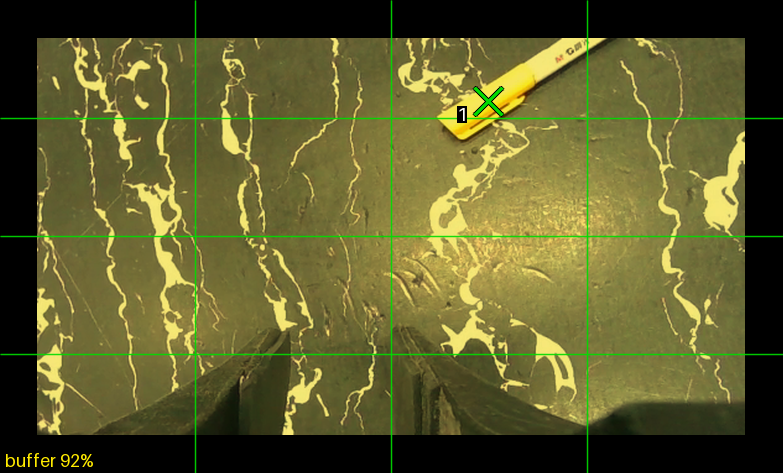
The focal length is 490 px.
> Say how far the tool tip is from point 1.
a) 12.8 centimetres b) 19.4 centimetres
a)
